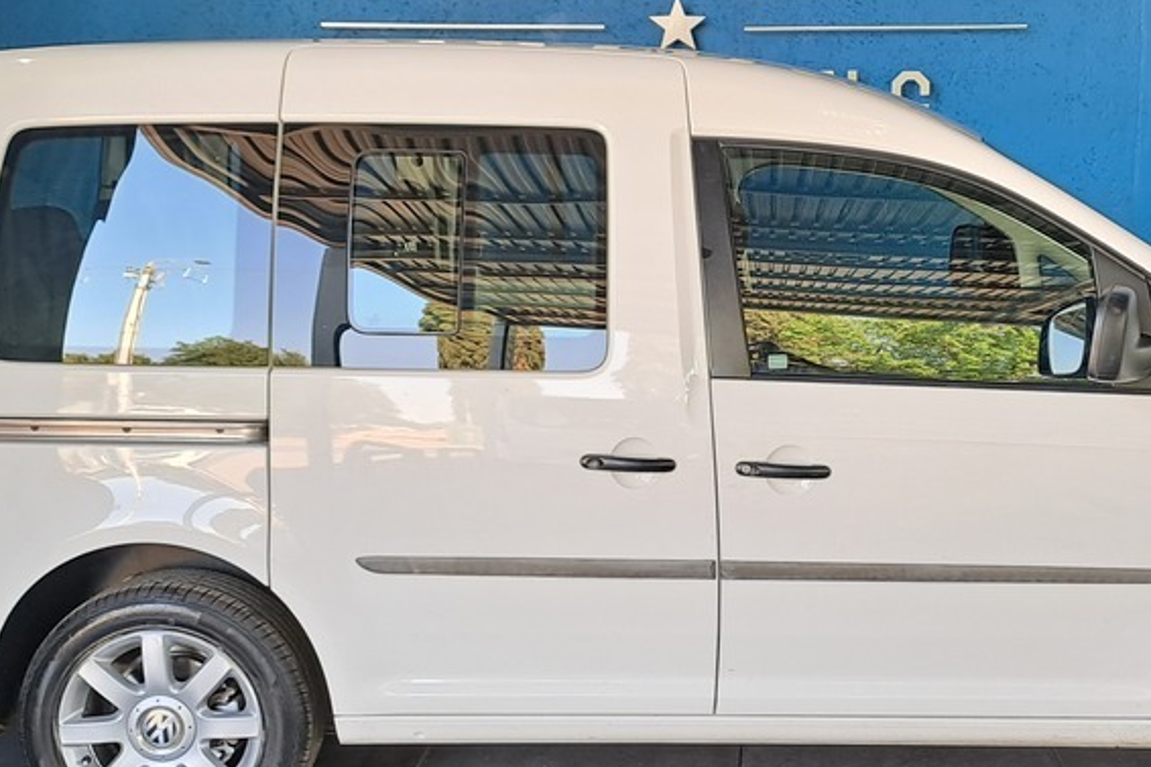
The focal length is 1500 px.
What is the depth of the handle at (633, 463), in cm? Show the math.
Endpoints: (579, 462), (675, 467)
Real size ≈ 20.0 cm
Size in pixels = √((675 − 579)² + (467 − 462)²) = 96 px
Distance = focal length × real size / size in pixels = 1500 × 20.0 / 96 = 312.5 cm
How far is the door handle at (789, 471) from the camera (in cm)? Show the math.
Endpoints: (735, 468), (831, 473)
Real size ≈ 20.1 cm
Size in pixels = √((831 − 735)² + (473 − 468)²) = 96 px
Distance = focal length × real size / size in pixels = 1500 × 20.1 / 96 = 314.1 cm
